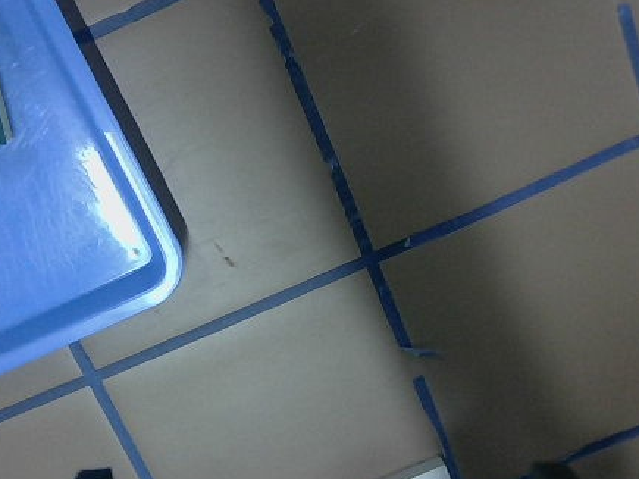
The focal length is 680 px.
line length the surface at (523,99) to the surface at (419,179)	98 mm
closer to viewer the surface at (627,425) vs the surface at (523,99)	The surface at (523,99)
depth of the surface at (263,179)	514 mm
the surface at (41,194) range from camera	490 mm
the surface at (387,241) distance to camera	542 mm
